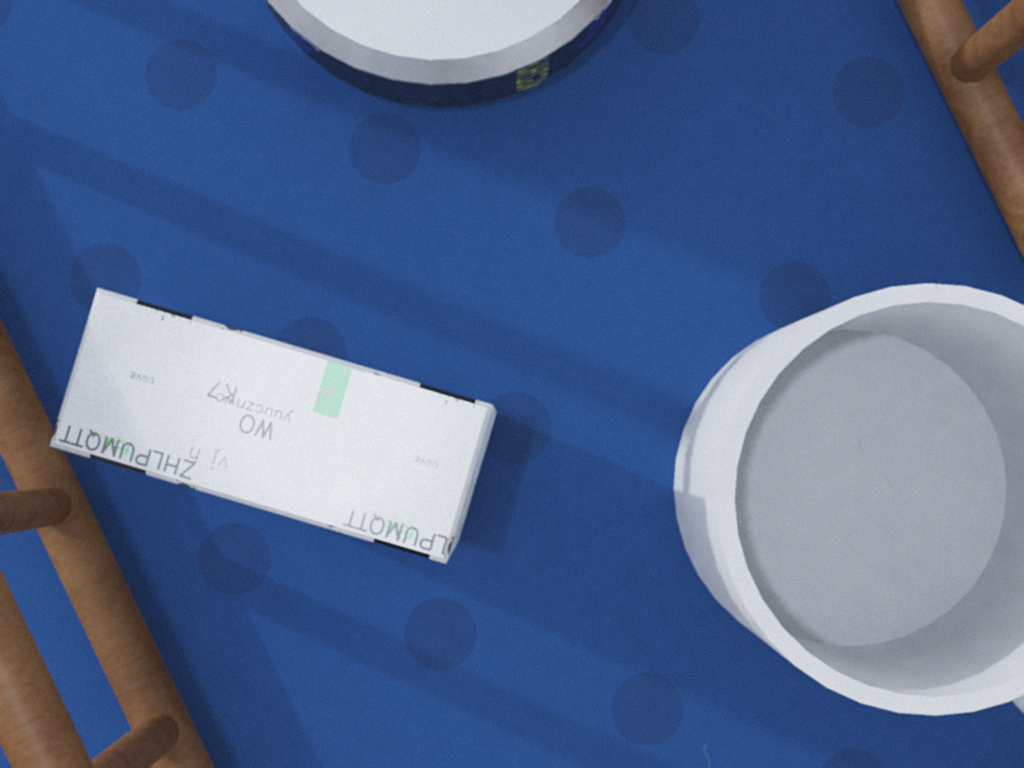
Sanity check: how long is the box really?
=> Around 7.1 cm long.
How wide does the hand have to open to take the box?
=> Roughly 2.8 cm.
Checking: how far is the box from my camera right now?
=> Depth: 32.7 cm.
